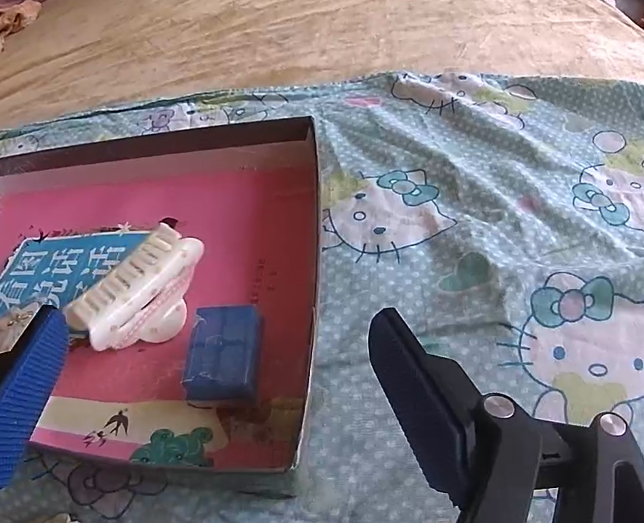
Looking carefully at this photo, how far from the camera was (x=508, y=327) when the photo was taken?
0.653 feet

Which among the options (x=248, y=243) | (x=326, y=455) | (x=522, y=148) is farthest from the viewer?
(x=522, y=148)

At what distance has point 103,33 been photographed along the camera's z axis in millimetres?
622

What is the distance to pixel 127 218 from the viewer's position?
0.29m

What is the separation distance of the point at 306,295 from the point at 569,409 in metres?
0.15

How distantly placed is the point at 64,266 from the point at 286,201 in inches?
5.98

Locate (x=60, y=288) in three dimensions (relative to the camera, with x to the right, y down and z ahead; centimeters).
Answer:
(-16.1, 2.1, 24.4)

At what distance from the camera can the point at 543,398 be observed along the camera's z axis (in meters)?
0.18

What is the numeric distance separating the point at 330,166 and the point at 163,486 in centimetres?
22.6

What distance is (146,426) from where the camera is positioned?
0.18 metres

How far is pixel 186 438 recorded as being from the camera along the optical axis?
0.18 m

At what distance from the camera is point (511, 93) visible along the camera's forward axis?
34.7 cm

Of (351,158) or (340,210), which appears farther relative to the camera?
(351,158)

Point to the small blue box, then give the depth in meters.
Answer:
[225, 359], 0.181 meters

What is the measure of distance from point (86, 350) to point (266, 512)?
0.13 metres

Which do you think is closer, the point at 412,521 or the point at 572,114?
the point at 412,521

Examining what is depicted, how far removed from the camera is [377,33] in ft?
1.55

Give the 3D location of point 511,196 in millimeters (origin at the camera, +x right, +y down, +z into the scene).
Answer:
(123, -37, 265)
